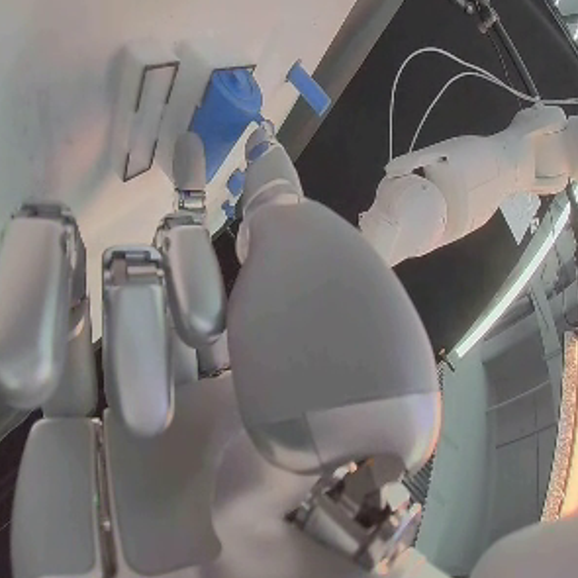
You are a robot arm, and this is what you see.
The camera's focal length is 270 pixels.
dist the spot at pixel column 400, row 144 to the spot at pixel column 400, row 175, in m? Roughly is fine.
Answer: 0.37
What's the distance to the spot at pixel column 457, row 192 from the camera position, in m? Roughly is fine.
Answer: 0.30
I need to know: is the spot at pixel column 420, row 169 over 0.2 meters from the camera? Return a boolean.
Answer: True
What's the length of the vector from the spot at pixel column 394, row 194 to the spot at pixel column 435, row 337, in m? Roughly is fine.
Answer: 1.00
